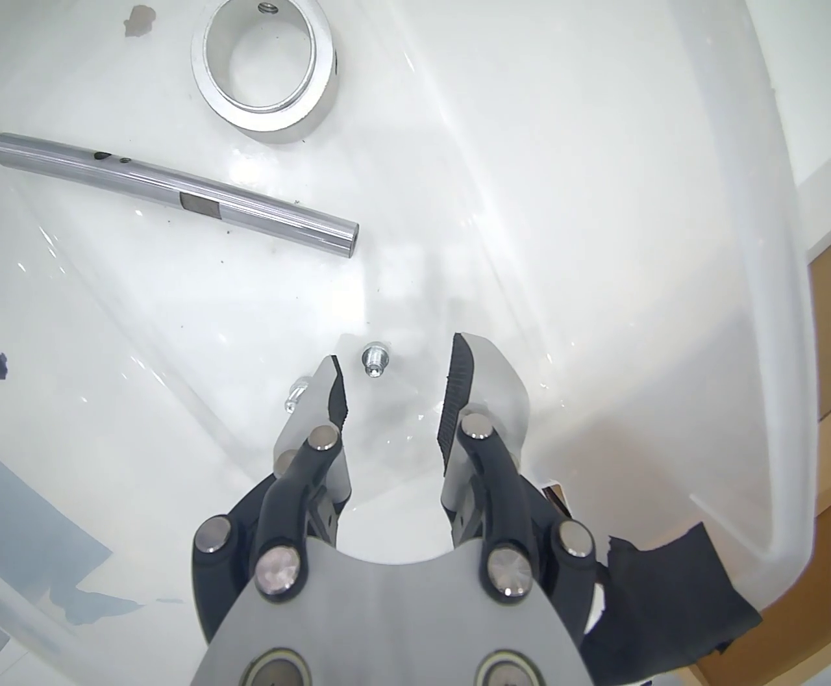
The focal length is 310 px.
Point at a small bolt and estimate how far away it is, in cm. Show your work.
Location: (374, 359)
Opposite edges: (375, 342), (375, 377)
Apparent size = 377 - 342 = 35 px
True size ≈ 1.7 cm
Depth = focal length · true size / apparent size = 310 · 1.7 / 35 = 15.1 cm
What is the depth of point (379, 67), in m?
0.118
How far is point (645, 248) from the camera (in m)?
0.144
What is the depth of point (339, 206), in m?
0.135
